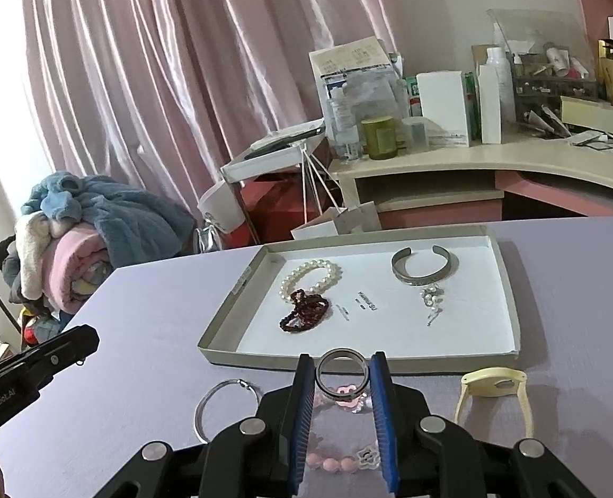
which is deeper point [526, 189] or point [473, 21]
Point [473, 21].
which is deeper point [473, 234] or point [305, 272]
Point [305, 272].
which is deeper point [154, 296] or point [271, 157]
Point [271, 157].
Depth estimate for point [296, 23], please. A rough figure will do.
0.89 meters.
